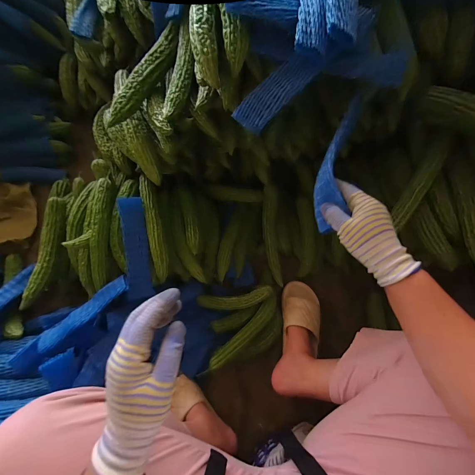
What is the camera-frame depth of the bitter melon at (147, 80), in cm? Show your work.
Opposite edges: (178, 29), (108, 126)
Physical size parallel to the image plane ≈ 25.9 cm
Size in pixels = √((178 − 108)² + (126 − 29)²) = 120 px
Focal length ≈ 240 px
Distance = focal length × physical size / size in pixels = 240 × 25.9 / 120 = 51.8 cm
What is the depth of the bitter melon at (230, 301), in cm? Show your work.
Opposite edges: (199, 304), (273, 293)
Physical size parallel to the image plane ≈ 20.2 cm
Size in pixels = √((273 − 199)² + (304 − 293)²) = 75 px
Distance = focal length × physical size / size in pixels = 240 × 20.2 / 75 = 64.6 cm
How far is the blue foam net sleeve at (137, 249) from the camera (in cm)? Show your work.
Opposite edges: (129, 197), (142, 301)
Physical size parallel to the image plane ≈ 24.8 cm
Size in pixels = √((142 − 129)² + (301 − 197)²) = 105 px
Distance = focal length × physical size / size in pixels = 240 × 24.8 / 105 = 56.7 cm
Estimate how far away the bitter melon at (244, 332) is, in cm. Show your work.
Opposite edges: (276, 299), (209, 370)
Physical size parallel to the image plane ≈ 25.0 cm
Size in pixels = √((276 − 209)² + (370 − 299)²) = 98 px
Distance = focal length × physical size / size in pixels = 240 × 25.0 / 98 = 61.2 cm
